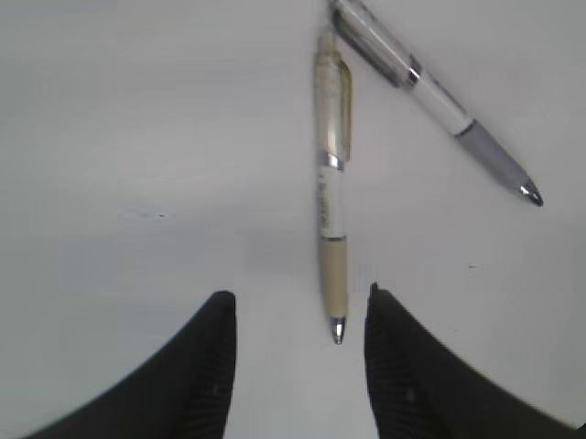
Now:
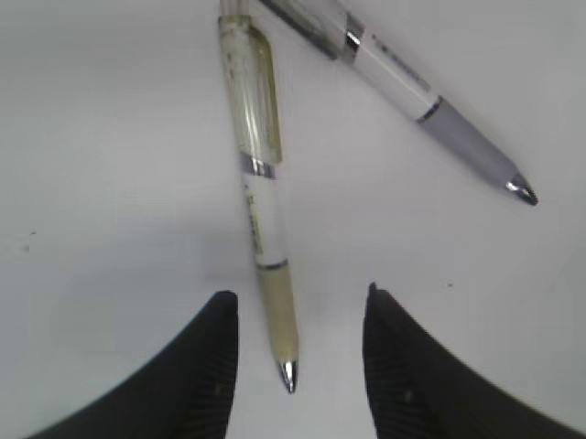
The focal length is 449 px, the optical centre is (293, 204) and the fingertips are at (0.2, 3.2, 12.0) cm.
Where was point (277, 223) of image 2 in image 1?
[342, 206]
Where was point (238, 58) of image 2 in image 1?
[329, 82]
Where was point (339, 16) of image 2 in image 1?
[405, 57]
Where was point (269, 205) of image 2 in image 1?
[338, 191]
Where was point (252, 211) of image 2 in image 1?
[323, 194]
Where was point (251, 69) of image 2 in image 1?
[337, 90]
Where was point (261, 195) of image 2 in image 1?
[332, 182]
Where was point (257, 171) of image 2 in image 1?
[331, 164]
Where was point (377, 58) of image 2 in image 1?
[430, 88]
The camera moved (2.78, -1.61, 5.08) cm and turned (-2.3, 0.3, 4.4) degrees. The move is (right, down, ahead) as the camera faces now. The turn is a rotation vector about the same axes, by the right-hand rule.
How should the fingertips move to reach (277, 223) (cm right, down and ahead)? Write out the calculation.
Same point in image 1: (342, 206)
Lens distortion: small
With the camera's turn undone = (342, 206) rotated by (2.3, -0.3, -4.4) degrees = (339, 184)
Shift in x = 339 - 277 = 62 px
Pixels from centre = 339 - 293 = 46 px
Depth = (focal length * move right - pixels from centre * move ahead) / shift = (449 * 2.78 - 46 * 5.08) / 62 = (1248.22 - 233.68) / 62 = 1014.54 / 62 = 16.4 cm
Right of the camera = (x - centre x) * depth / focal length = (277 - 293) * 16.4 / 449 = -0.6 cm
Down from the camera = (y - centre y) * depth / focal length = (223 - 204) * 16.4 / 449 = 0.7 cm
From the fingertips = (right, down, depth) - fingertips = (-0.6, 0.7, 16.4) - (0.2, 3.2, 12.0) = (-0.8, -2.5, 4.4) cm
Between the fingers? no
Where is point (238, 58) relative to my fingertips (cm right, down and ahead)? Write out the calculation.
Same point in image 1: (329, 82)
Lens distortion: small
With the camera's turn undone = (329, 82) rotated by (2.3, -0.3, -4.4) degrees = (317, 60)
Shift in x = 317 - 238 = 79 px
Pixels from centre = 317 - 293 = 24 px
Depth = (focal length * move right - pixels from centre * move ahead) / shift = (449 * 2.78 - 24 * 5.08) / 79 = (1248.22 - 121.92) / 79 = 1126.3 / 79 = 14.3 cm
Right of the camera = (x - centre x) * depth / focal length = (238 - 293) * 14.3 / 449 = -1.8 cm
Down from the camera = (y - centre y) * depth / focal length = (58 - 204) * 14.3 / 449 = -4.6 cm
From the fingertips = (right, down, depth) - fingertips = (-1.8, -4.6, 14.3) - (0.2, 3.2, 12.0) = (-2.0, -7.8, 2.3) cm
Between the fingers? no
